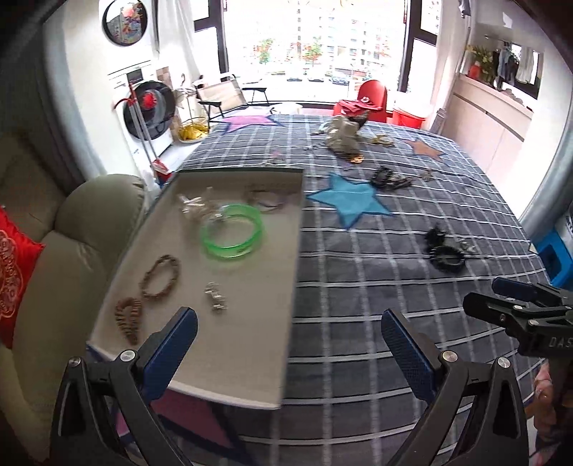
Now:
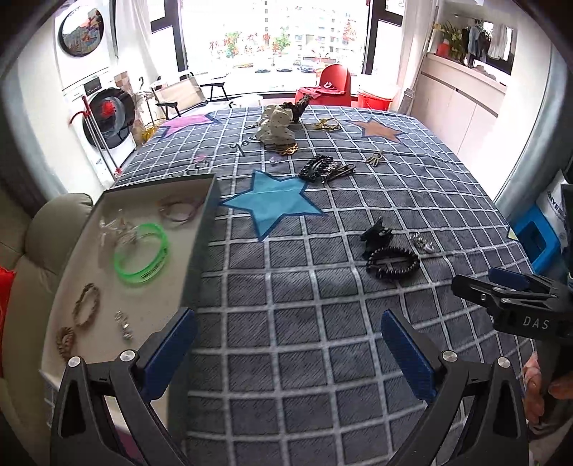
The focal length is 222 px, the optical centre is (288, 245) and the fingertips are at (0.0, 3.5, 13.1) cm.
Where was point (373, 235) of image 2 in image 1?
[433, 235]
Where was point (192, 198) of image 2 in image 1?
[277, 189]
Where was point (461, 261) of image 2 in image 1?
[494, 263]
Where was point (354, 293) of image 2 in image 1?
[422, 278]
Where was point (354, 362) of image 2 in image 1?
[427, 330]
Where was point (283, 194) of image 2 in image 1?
[359, 196]
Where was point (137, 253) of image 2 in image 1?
[227, 231]
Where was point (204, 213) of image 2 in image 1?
[301, 201]
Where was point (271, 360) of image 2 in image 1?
[365, 327]
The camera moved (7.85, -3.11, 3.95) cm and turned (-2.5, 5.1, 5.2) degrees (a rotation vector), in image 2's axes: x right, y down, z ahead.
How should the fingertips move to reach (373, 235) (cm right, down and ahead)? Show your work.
Match in image 1: (433, 235)
Lens distortion: too large to triangulate
Depth: about 23.1 cm
Right of the camera: about 9.3 cm
Down from the camera: about -1.1 cm
From the fingertips = (right, down, depth) - fingertips = (9.3, -1.1, 23.1) - (0.0, 3.5, 13.1) = (9.3, -4.6, 10.0) cm
Is that point where the fingertips would close? no
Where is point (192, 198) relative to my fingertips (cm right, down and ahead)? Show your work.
Match in image 1: (277, 189)
Lens distortion: too large to triangulate
Depth: about 27.2 cm
Right of the camera: about -12.9 cm
Down from the camera: about -6.3 cm
From the fingertips = (right, down, depth) - fingertips = (-12.9, -6.3, 27.2) - (0.0, 3.5, 13.1) = (-12.9, -9.8, 14.1) cm
Is that point where the fingertips would close? no
